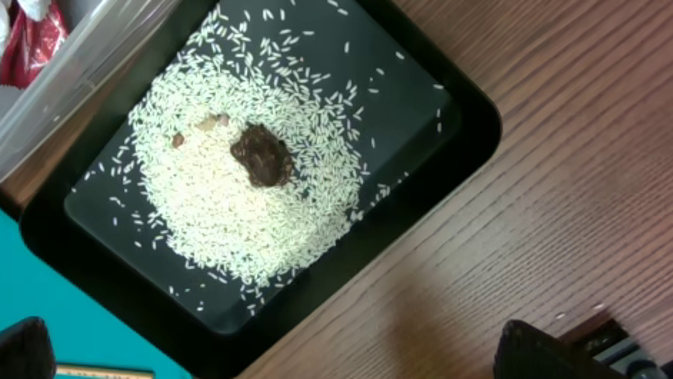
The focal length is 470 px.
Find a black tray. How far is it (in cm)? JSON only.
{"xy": [213, 339], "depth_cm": 36.5}
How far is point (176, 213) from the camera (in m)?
0.336
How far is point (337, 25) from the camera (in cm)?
28.4
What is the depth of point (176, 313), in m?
0.362
